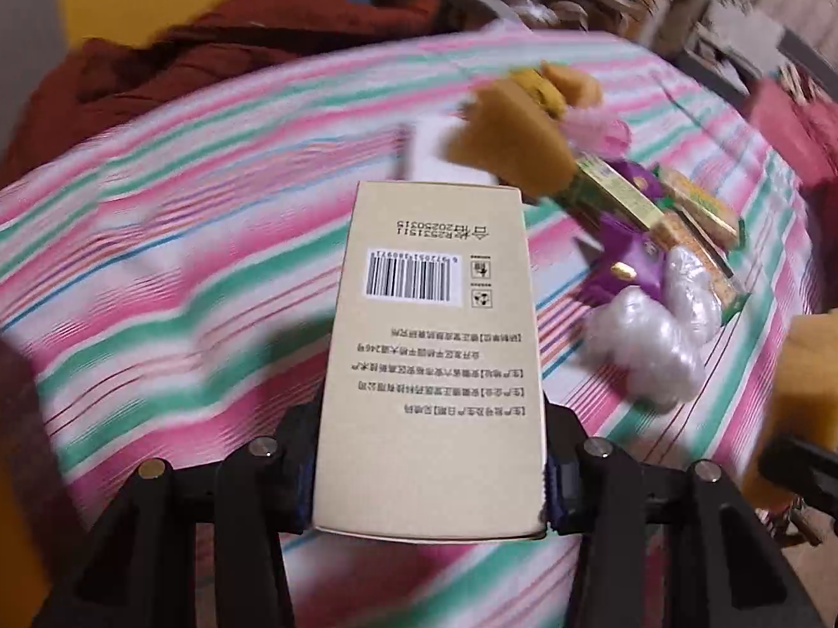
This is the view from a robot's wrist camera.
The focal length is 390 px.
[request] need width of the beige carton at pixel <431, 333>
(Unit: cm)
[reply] roughly 5.0 cm
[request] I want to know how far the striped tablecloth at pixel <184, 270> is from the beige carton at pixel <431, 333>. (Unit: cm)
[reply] roughly 17.5 cm
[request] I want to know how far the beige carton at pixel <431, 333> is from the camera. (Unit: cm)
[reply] roughly 9.1 cm
